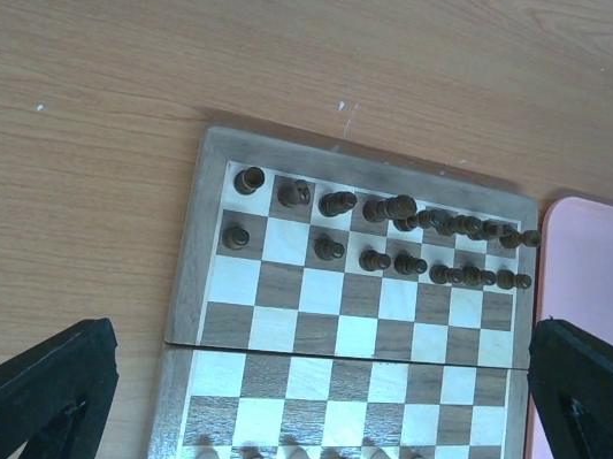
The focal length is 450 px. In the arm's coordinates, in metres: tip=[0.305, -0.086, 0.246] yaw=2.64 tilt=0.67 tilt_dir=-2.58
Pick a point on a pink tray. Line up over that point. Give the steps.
Pink tray: pixel (608, 281)
Going straight down, the gripper lands at: (208, 281)
Error right in the picture ≈ 0.384 m
Error up in the picture ≈ -0.011 m
Picture right, in the arm's axes = (cos(yaw), sin(yaw)) = (cos(2.64), sin(2.64)) = (-0.877, 0.481)
Picture up, in the arm's axes = (-sin(yaw), cos(yaw)) = (-0.481, -0.877)
Move = error right × picture right + error up × picture up = 0.384 × (-0.877, 0.481) + (-0.011) × (-0.481, -0.877) = (-0.331, 0.194) m
Goal = tip + move = (0.305, -0.086) + (-0.331, 0.194) = (-0.026, 0.108) m
Distance to move = √((-0.331)² + 0.194²) = 0.384 m
Lined up already (within 0.02 m)? 0.384 ≥ 0.02, so no
